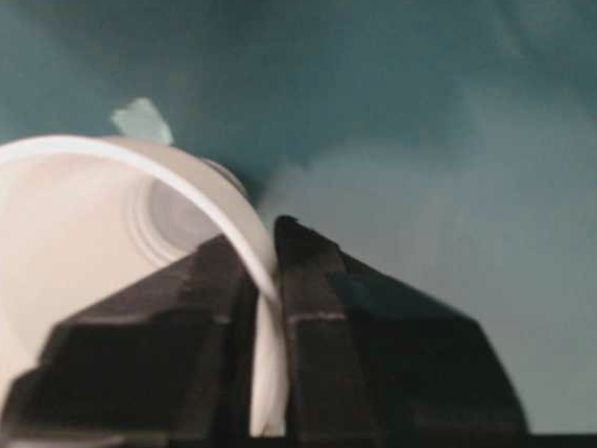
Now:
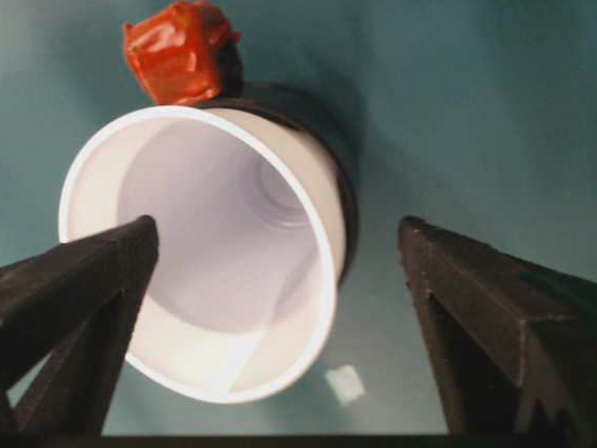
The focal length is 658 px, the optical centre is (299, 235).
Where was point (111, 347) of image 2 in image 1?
on the gripper
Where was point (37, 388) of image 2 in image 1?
on the gripper
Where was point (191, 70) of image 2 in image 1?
out of view
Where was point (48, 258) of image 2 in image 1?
on the gripper
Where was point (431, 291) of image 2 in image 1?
on the gripper
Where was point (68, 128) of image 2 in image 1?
out of view
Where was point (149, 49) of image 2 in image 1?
out of view
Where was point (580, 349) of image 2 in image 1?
on the gripper
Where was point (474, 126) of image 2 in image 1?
out of view
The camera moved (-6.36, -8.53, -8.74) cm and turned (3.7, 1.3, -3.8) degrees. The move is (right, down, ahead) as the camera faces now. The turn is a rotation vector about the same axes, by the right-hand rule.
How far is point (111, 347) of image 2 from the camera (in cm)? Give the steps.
Same point in image 1: it moves with the camera, so can't triangulate
Depth by eye ≈ 10.5 cm
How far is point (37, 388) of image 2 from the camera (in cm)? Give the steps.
Same point in image 1: it moves with the camera, so can't triangulate
Depth by eye ≈ 9.2 cm
